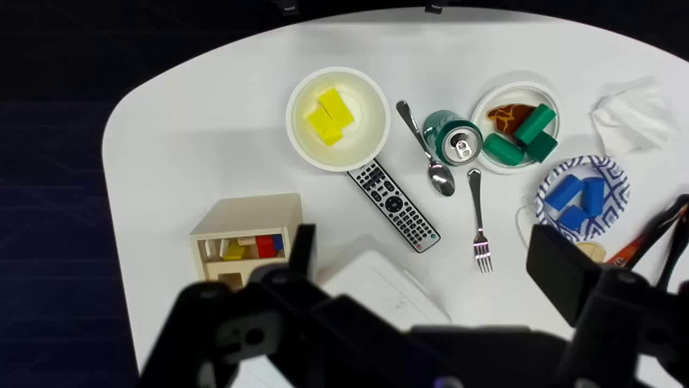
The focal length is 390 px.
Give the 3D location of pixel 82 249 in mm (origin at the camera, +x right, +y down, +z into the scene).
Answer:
(-1035, 209, 1544)

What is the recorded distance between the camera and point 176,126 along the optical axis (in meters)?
0.63

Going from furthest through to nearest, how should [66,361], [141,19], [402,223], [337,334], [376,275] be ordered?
[66,361]
[141,19]
[402,223]
[376,275]
[337,334]

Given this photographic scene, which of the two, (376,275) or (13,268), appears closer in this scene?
(376,275)

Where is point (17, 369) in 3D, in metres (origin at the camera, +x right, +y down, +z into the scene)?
(-1.459, 0.768, 1.748)

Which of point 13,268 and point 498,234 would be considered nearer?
point 498,234

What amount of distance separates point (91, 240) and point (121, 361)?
586mm

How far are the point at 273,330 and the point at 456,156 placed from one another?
19.63 inches

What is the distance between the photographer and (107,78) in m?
1.32

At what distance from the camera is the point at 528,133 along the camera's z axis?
60.2 cm

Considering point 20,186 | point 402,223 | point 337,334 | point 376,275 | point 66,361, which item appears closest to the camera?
point 337,334

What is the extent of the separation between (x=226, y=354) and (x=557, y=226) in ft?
2.32

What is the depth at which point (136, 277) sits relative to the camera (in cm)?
71.9

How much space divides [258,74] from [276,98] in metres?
0.04

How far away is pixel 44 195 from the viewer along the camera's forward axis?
1.46 m

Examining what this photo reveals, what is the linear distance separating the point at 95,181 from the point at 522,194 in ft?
4.74

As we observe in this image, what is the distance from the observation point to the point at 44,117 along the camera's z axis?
1.36 meters

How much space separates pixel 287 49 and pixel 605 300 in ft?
1.91

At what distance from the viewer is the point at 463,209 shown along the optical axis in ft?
2.28

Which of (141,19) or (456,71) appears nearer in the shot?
(456,71)

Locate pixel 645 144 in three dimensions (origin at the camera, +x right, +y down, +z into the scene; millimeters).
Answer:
(486, -84, 646)

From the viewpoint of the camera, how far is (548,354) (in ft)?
0.29

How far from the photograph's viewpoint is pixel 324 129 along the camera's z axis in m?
0.63
